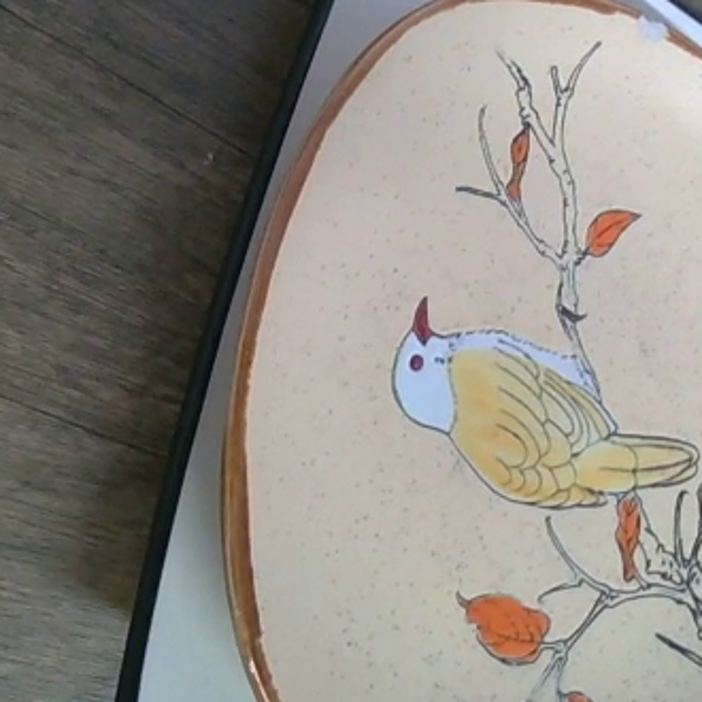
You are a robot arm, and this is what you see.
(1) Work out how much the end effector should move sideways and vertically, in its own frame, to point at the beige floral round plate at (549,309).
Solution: right by 0.053 m, down by 0.031 m
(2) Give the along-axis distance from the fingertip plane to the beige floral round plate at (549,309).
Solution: 0.106 m
